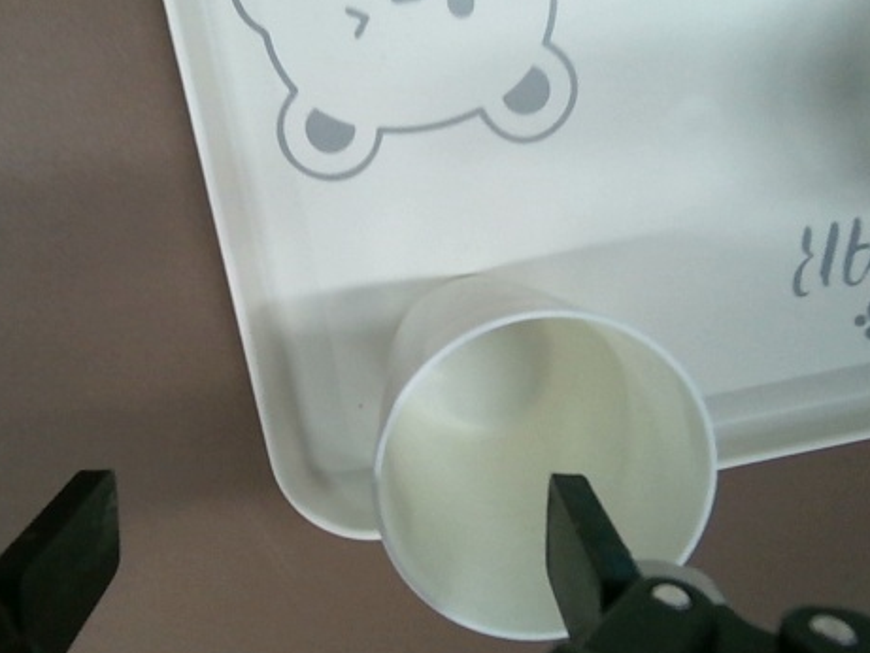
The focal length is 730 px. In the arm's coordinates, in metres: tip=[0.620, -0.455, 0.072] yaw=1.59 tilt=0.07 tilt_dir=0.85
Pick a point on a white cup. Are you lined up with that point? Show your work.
White cup: pixel (516, 387)
Where the gripper would land: (334, 398)
Gap right in the image ≈ 0.059 m
Gap up in the image ≈ 0.002 m
Image right, in the arm's axes = (cos(yaw), sin(yaw)) = (cos(1.59), sin(1.59)) = (-0.019, 1.000)
Image up, in the arm's axes = (-sin(yaw), cos(yaw)) = (-1.000, -0.019)
Move = gap right × image right + gap up × image up = 0.059 × (-0.019, 1.000) + 0.002 × (-1.000, -0.019) = (-0.003, 0.059) m
Goal = tip + move = (0.620, -0.455) + (-0.003, 0.059) = (0.617, -0.396) m
Distance to move = √((-0.003)² + 0.059²) = 0.059 m
Lined up (within 0.02 m)? 0.059 ≥ 0.02, so no
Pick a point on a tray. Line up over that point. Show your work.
Tray: pixel (584, 40)
Where the gripper would land: (334, 398)
Gap right in the image ≈ 0.079 m
Gap up in the image ≈ 0.113 m
Image right, in the arm's axes = (cos(yaw), sin(yaw)) = (cos(1.59), sin(1.59)) = (-0.019, 1.000)
Image up, in the arm's axes = (-sin(yaw), cos(yaw)) = (-1.000, -0.019)
Move = gap right × image right + gap up × image up = 0.079 × (-0.019, 1.000) + 0.113 × (-1.000, -0.019) = (-0.115, 0.077) m
Goal = tip + move = (0.620, -0.455) + (-0.115, 0.077) = (0.505, -0.378) m
Distance to move = √((-0.115)² + 0.077²) = 0.138 m
Lined up already (within 0.02 m)? 0.138 ≥ 0.02, so no
